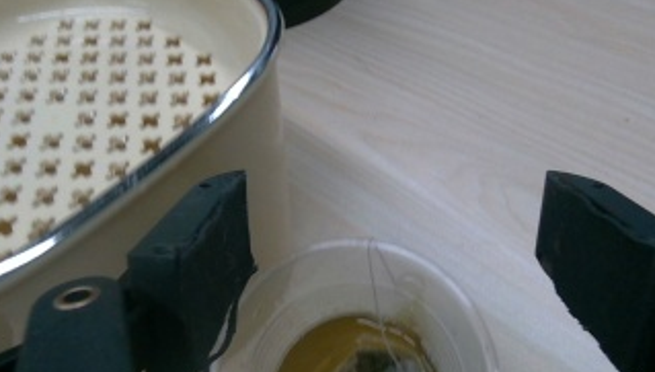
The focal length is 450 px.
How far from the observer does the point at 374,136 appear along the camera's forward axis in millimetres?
276

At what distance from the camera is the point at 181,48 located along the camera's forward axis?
17.3cm

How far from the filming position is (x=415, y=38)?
0.328 m

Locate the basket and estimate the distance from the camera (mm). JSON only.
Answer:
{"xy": [74, 107], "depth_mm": 157}

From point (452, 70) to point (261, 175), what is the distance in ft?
0.670

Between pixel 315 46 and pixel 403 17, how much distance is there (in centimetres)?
7.6

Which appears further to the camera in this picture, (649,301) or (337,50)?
(337,50)

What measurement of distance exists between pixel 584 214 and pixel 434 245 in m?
0.153

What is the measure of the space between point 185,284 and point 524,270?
0.194 meters

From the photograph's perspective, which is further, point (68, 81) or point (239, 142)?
point (68, 81)

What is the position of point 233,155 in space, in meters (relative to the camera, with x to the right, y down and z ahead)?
(-0.027, -0.009, 0.128)

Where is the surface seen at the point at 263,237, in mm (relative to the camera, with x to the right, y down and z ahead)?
(-24, 20, 175)

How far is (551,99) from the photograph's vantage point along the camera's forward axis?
282mm

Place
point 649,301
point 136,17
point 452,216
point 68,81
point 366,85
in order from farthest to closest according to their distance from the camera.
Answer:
1. point 366,85
2. point 452,216
3. point 136,17
4. point 68,81
5. point 649,301

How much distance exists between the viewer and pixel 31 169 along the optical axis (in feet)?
0.468

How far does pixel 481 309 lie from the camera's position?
210mm

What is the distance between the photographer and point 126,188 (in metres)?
0.102

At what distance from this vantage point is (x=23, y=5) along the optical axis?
0.604 ft

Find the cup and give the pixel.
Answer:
(362, 354)
